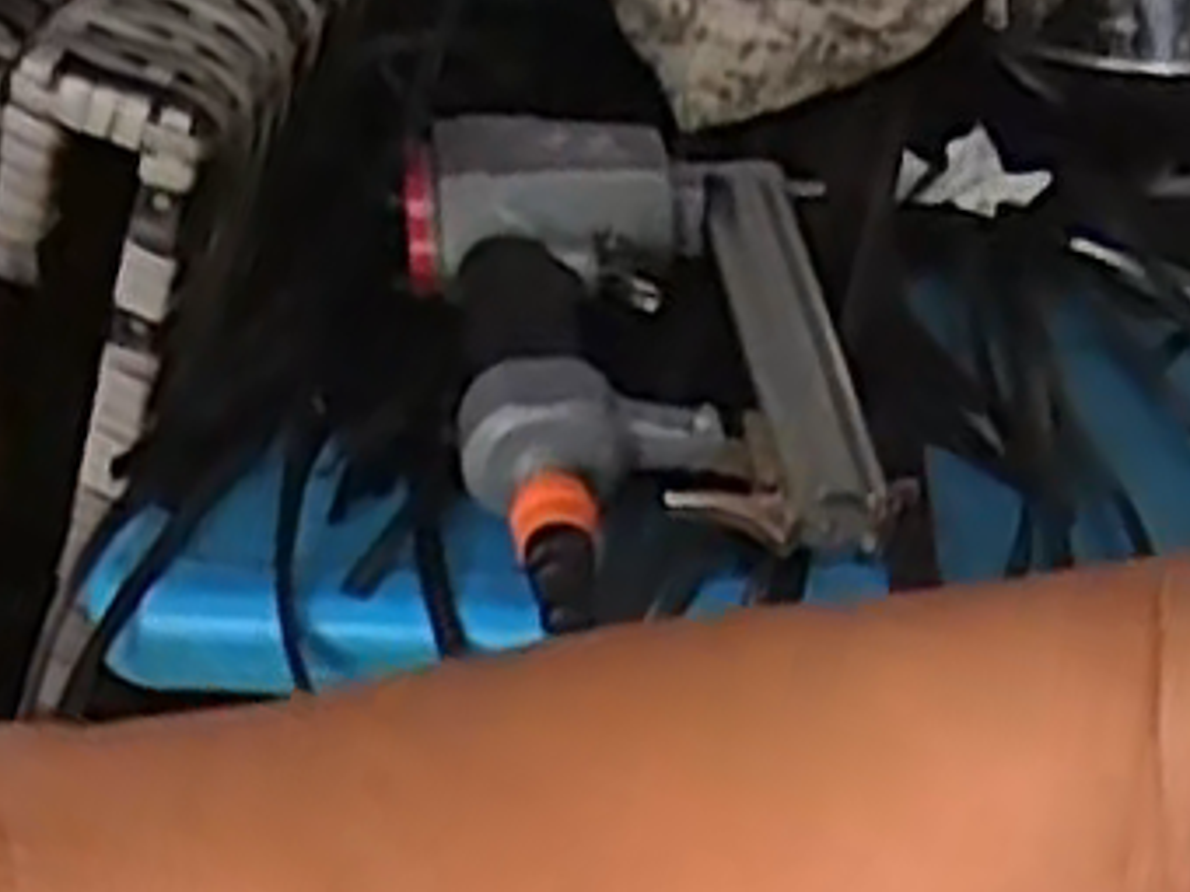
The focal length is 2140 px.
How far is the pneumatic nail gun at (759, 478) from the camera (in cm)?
74.4
